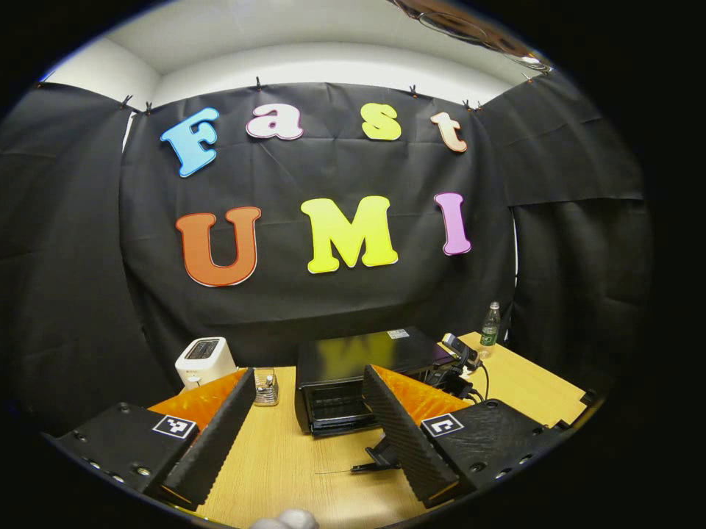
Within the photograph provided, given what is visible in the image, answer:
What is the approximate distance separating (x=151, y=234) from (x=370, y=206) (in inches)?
30.77

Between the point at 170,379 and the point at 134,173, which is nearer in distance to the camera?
the point at 134,173

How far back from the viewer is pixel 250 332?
2.283ft

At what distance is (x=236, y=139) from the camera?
656mm

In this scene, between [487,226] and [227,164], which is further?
[487,226]

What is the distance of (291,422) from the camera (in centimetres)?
41.0

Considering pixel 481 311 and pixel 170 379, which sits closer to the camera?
pixel 170 379

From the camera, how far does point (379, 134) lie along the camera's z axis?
31.87 inches

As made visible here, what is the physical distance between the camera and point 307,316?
29.30 inches

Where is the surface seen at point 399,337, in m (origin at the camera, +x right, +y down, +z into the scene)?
(0.117, 0.195, 0.529)

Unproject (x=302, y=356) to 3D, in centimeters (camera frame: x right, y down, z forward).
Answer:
(-10.3, 22.8, 46.4)

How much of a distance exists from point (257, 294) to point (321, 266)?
0.234 metres

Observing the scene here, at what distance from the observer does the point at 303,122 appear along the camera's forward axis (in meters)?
0.721

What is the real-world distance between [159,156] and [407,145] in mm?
989

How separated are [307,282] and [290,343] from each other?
0.815 ft

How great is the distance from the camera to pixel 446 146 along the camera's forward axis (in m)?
0.877

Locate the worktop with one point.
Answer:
(284, 463)

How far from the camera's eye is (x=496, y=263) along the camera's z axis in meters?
0.960
